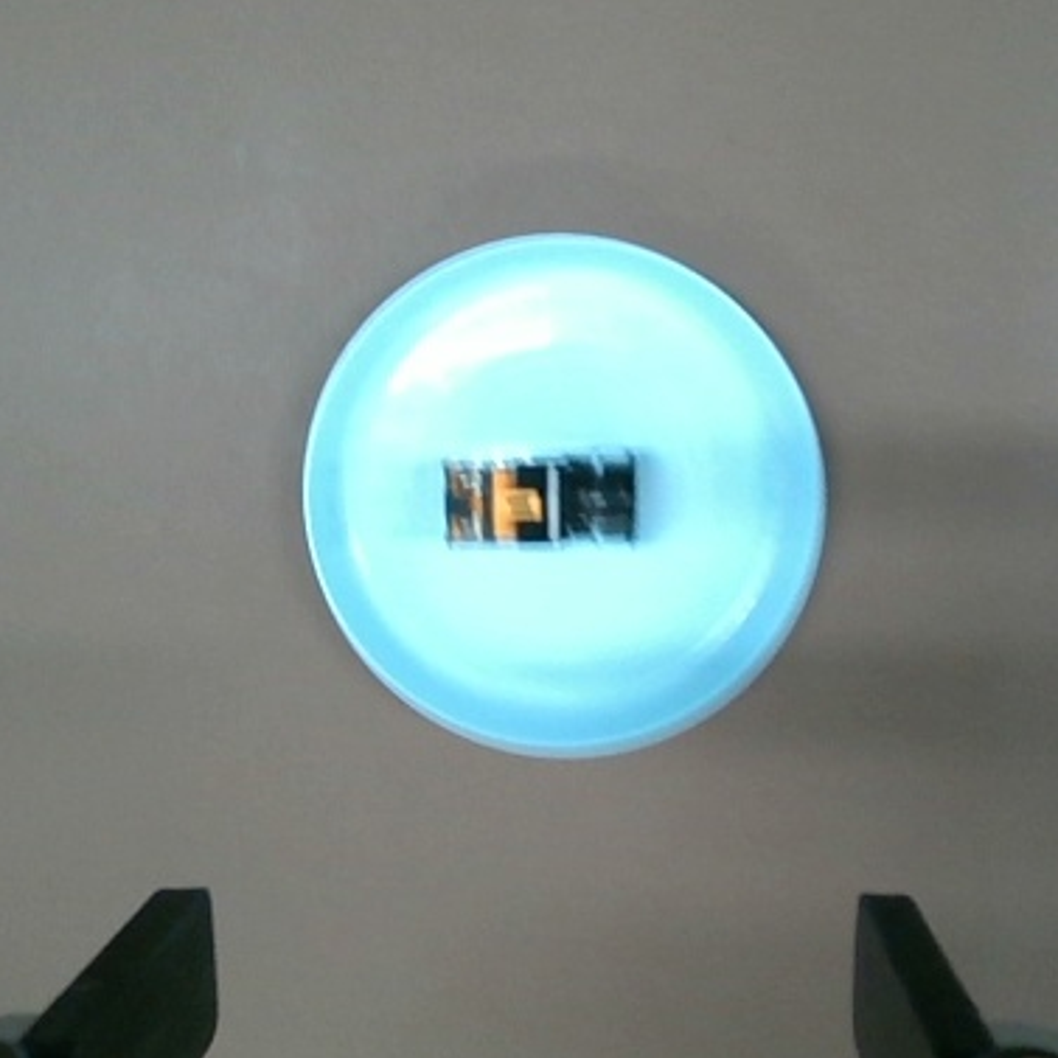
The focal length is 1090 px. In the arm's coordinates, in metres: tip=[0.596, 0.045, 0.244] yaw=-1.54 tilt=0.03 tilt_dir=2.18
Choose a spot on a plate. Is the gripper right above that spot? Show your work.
Plate: at (571, 672)
Going straight down, the gripper lands at: (594, 639)
Offset right in the image ≈ -0.008 m
Offset up in the image ≈ -0.013 m
Image right, in the arm's axes = (cos(yaw), sin(yaw)) = (cos(-1.54), sin(-1.54)) = (0.031, -1.000)
Image up, in the arm's axes = (-sin(yaw), cos(yaw)) = (1.000, 0.031)
Move = offset right × image right + offset up × image up = -0.008 × (0.031, -1.000) + (-0.013) × (1.000, 0.031) = (-0.013, 0.008) m
Goal = tip + move = (0.596, 0.045) + (-0.013, 0.008) = (0.583, 0.053) m
Length of the move = √((-0.013)² + 0.008²) = 0.015 m
Lined up (within 0.02 m)? 0.015 < 0.02, so yes
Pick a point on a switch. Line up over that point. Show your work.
Switch: at (534, 503)
Going straight down, the gripper lands at: (594, 639)
Offset right in the image ≈ -0.018 m
Offset up in the image ≈ 0.053 m
Image right, in the arm's axes = (cos(yaw), sin(yaw)) = (cos(-1.54), sin(-1.54)) = (0.031, -1.000)
Image up, in the arm's axes = (-sin(yaw), cos(yaw)) = (1.000, 0.031)
Move = offset right × image right + offset up × image up = -0.018 × (0.031, -1.000) + 0.053 × (1.000, 0.031) = (0.052, 0.020) m
Goal = tip + move = (0.596, 0.045) + (0.052, 0.020) = (0.648, 0.065) m
Length of the move = √(0.052² + 0.020²) = 0.056 m
Lined up already (within 0.02 m)? 0.056 ≥ 0.02, so no
